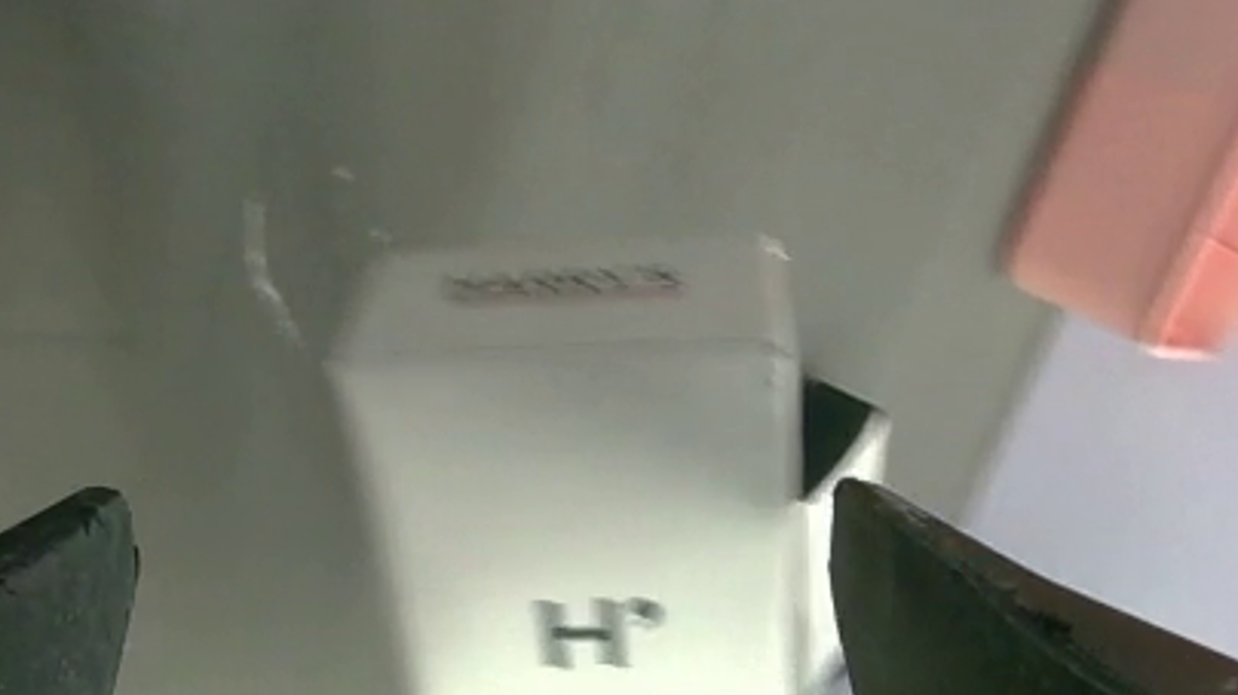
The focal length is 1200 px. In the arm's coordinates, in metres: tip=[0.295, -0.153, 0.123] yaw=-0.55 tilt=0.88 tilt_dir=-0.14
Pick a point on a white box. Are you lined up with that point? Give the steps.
White box: at (571, 420)
Spot straight below the gripper: (476, 514)
Error right in the picture ~ 0.008 m
Error up in the picture ~ 0.014 m
Picture right, in the arm's axes = (cos(yaw), sin(yaw)) = (cos(-0.55), sin(-0.55)) = (0.853, -0.523)
Picture up, in the arm's axes = (-sin(yaw), cos(yaw)) = (0.523, 0.853)
Move = error right * picture right + error up * picture up = 0.008 * (0.853, -0.523) + 0.014 * (0.523, 0.853) = (0.014, 0.008) m
New position = tip + move = (0.295, -0.153) + (0.014, 0.008) = (0.309, -0.145) m
Distance to move = sqrt(0.014**2 + 0.008**2) = 0.016 m
Lined up (within 0.02 m)? 0.016 < 0.02, so yes
